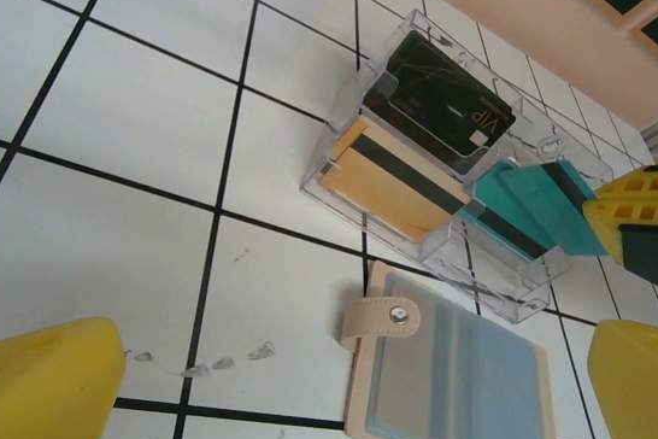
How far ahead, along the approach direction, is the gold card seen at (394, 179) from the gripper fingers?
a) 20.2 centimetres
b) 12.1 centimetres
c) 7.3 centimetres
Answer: a
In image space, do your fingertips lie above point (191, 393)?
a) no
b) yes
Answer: b
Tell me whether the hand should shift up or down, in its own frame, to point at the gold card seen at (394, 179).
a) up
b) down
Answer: b
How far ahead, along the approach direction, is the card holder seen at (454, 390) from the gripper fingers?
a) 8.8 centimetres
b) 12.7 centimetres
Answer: b
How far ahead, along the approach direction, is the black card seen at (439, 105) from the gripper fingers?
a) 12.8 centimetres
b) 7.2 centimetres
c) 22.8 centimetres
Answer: c
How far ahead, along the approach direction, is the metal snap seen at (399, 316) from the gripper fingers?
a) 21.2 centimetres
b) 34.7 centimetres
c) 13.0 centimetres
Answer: c
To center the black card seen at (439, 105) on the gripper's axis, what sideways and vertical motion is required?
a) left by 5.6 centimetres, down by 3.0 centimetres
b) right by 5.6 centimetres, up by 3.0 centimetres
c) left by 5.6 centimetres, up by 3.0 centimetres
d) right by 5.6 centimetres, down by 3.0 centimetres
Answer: d
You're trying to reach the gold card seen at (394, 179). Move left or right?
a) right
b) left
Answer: a
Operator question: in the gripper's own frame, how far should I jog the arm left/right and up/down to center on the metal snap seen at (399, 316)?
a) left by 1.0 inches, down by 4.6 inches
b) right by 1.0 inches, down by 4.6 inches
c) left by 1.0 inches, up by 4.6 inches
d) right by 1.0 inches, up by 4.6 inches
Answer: b
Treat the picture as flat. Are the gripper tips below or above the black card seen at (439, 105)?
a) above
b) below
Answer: b
